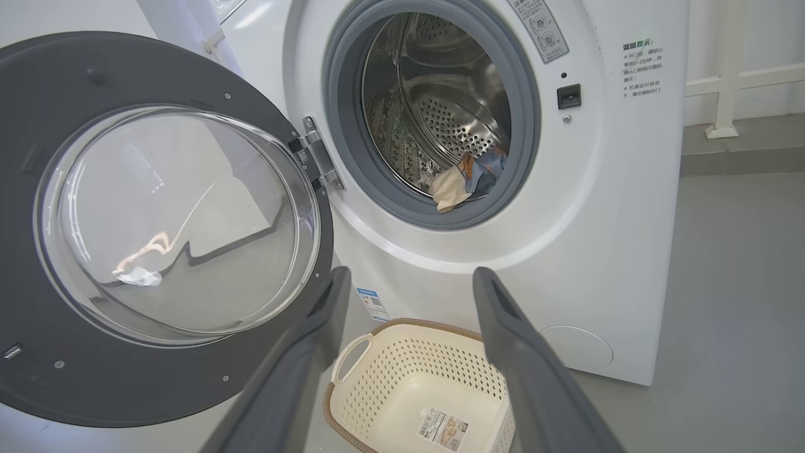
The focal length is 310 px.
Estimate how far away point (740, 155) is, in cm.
73.0
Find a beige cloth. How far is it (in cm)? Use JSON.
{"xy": [448, 192], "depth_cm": 52.4}
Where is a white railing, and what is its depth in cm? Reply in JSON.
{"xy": [733, 80], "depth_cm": 72.3}
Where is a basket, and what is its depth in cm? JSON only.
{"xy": [417, 400], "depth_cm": 55.1}
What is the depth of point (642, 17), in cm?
22.6
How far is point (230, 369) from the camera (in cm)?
38.6
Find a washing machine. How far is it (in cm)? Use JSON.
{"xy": [420, 82], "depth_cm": 64.3}
